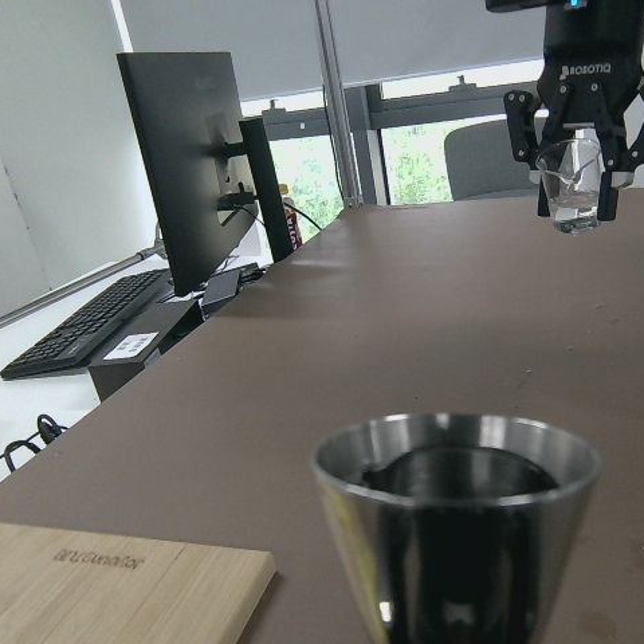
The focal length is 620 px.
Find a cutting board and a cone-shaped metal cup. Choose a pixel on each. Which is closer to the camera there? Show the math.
Cutting board: pixel (38, 584), depth: about 40.7 cm
Cone-shaped metal cup: pixel (452, 509), depth: about 8.5 cm
Depths: 8.5 < 40.7
Answer: cone-shaped metal cup
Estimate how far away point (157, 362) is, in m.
0.749
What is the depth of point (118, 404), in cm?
66.5
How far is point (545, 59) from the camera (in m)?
0.505
